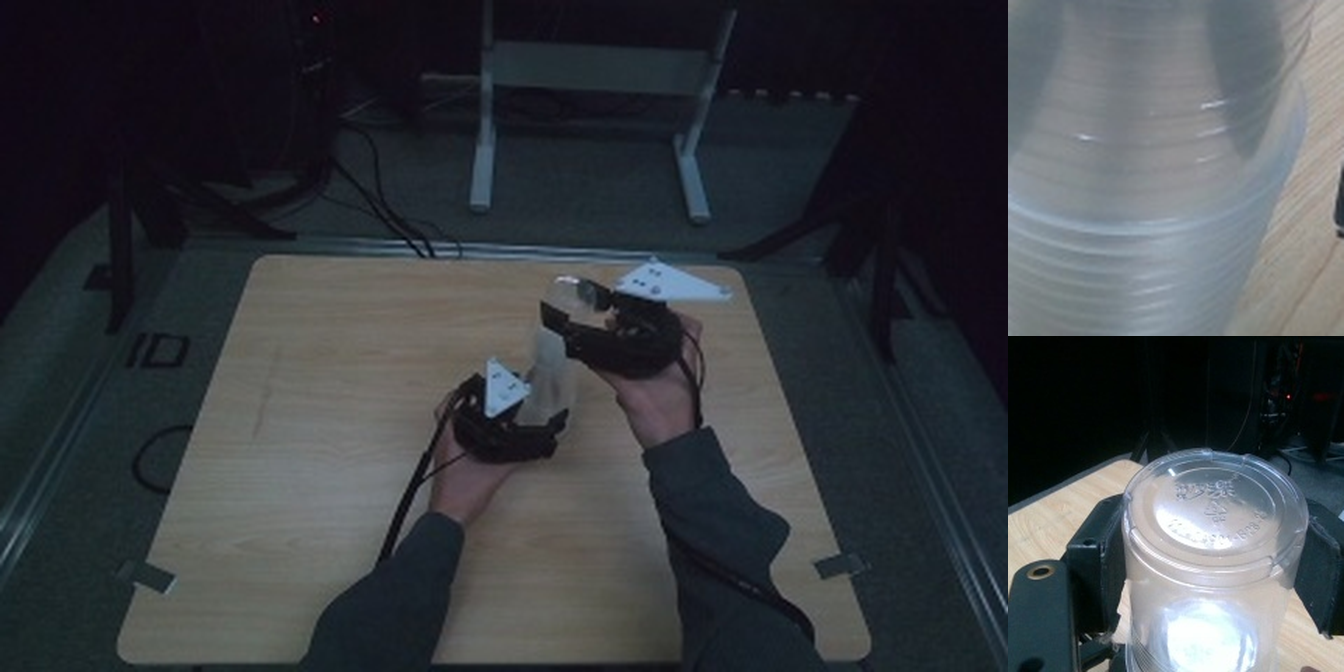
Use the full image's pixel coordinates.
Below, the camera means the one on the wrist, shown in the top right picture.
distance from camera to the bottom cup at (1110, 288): 10.2 centimetres
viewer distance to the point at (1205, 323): 12.8 centimetres
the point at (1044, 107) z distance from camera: 8.1 centimetres
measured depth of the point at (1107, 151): 8.5 centimetres
